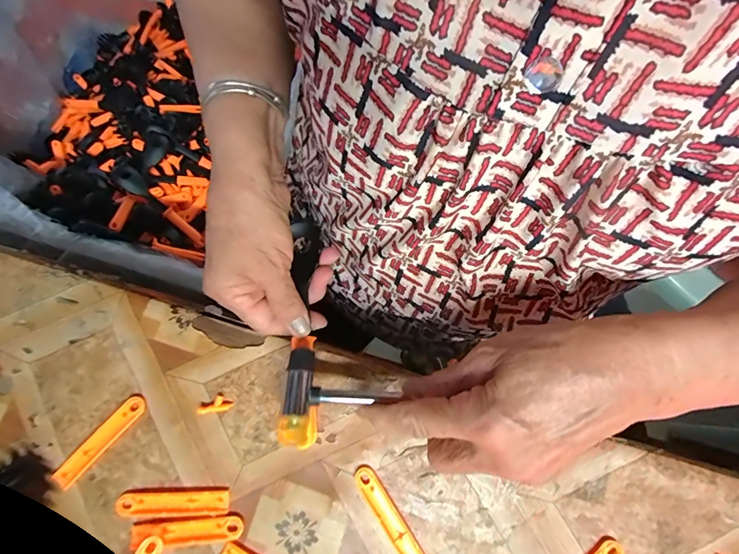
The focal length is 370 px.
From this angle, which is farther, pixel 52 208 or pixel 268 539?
pixel 52 208

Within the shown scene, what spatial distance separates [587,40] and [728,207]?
102 mm

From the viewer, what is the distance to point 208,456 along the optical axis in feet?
0.86

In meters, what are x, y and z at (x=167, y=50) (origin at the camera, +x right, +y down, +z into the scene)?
(-0.421, -0.472, 0.771)

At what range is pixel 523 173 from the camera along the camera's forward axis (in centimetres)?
17.4

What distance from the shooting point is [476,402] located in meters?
0.19

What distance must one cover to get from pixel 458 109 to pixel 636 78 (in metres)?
0.07

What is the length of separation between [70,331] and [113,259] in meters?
0.27

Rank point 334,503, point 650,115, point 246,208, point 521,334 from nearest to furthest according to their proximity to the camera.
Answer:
1. point 650,115
2. point 521,334
3. point 246,208
4. point 334,503

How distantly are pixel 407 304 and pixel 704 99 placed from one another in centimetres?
20.7

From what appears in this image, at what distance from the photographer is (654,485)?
0.852ft

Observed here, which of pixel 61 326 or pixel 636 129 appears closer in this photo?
pixel 636 129

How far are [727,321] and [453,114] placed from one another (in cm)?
16.8

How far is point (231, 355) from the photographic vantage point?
0.28 meters

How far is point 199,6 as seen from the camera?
26.0 centimetres

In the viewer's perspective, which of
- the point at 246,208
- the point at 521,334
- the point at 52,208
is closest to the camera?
the point at 521,334

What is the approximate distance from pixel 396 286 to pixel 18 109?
1.12m

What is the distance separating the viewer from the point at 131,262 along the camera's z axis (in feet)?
1.68

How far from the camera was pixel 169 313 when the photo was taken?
0.28 m

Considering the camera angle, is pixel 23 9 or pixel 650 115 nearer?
pixel 650 115

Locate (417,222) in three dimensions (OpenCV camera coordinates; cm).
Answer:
(3.0, -3.4, 23.2)

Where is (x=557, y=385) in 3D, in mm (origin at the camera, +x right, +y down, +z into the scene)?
(91, 53, 179)

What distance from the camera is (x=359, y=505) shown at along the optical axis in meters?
0.26
